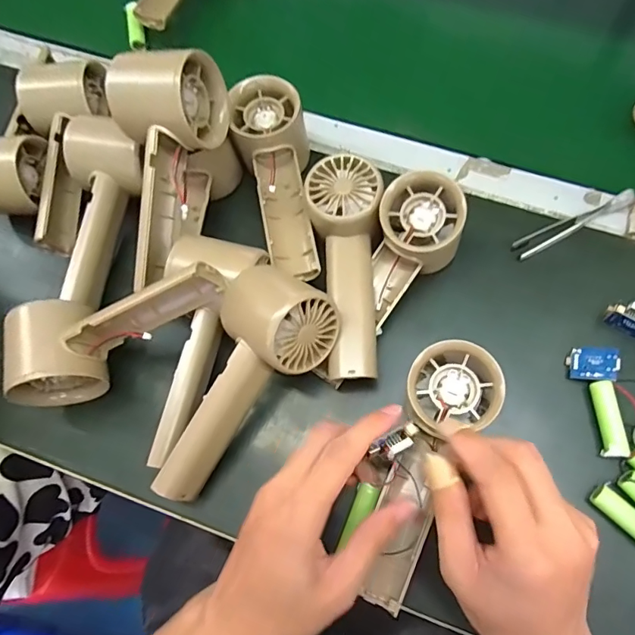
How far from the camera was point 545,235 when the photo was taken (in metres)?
0.34

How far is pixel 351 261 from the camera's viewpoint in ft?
1.07

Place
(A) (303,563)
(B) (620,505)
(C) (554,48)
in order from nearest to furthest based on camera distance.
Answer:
(A) (303,563) → (B) (620,505) → (C) (554,48)

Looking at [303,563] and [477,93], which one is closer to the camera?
[303,563]

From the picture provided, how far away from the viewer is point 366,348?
0.997 feet

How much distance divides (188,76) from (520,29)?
0.58 m

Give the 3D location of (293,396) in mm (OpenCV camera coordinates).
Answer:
(-16, 62, 355)

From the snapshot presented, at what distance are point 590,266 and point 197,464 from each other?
315 mm

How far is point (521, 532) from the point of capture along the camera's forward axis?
193 millimetres

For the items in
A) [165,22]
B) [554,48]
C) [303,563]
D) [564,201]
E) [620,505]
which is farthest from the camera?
[554,48]

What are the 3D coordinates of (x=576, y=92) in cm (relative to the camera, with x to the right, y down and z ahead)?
(39.5, -33.9, 67.2)

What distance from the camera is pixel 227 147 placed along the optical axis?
37.3 centimetres

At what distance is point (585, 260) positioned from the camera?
333 millimetres

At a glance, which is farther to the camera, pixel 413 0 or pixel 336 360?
pixel 413 0

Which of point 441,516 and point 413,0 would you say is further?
point 413,0

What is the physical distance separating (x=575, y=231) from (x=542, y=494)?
0.23 m

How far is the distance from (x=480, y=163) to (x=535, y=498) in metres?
0.28

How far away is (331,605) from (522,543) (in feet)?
0.34

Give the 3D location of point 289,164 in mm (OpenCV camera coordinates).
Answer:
(-18, -117, 370)

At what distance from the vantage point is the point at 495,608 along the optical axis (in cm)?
20.1

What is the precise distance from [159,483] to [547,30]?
76.9 cm

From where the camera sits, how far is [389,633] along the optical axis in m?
0.42

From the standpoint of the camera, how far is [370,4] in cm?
65.7
